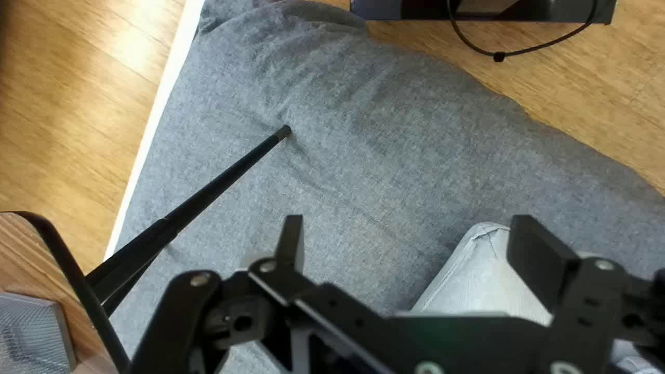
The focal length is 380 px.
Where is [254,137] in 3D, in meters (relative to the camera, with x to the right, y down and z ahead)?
(-0.166, -0.107, 0.789)

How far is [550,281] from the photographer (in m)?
0.131

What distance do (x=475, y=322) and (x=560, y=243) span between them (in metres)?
0.059

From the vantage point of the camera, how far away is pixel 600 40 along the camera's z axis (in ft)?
2.979

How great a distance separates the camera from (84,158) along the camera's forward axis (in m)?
1.406

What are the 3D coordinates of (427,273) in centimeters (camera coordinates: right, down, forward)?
(18.0, 16.4, 74.2)

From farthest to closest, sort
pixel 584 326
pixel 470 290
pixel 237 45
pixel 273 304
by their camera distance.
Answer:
pixel 237 45 → pixel 470 290 → pixel 273 304 → pixel 584 326

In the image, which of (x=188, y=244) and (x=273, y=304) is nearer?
(x=273, y=304)

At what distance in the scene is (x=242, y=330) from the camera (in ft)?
0.378

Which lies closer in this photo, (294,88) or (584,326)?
(584,326)

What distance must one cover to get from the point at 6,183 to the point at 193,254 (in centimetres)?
114.5

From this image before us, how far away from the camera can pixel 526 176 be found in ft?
2.175

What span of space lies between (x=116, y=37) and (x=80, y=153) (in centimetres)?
45.6

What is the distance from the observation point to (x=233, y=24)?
76.8 cm

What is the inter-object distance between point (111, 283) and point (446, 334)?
0.363 meters

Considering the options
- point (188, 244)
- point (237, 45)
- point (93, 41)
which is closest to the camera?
point (237, 45)

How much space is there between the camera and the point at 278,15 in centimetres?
75.6

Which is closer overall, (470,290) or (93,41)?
(470,290)

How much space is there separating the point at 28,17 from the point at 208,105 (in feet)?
3.238

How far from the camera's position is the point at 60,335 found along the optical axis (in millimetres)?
319

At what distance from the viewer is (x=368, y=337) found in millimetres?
81

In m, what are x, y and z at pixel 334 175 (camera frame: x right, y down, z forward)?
(0.000, -0.026, 0.745)

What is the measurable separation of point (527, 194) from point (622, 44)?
0.543 metres
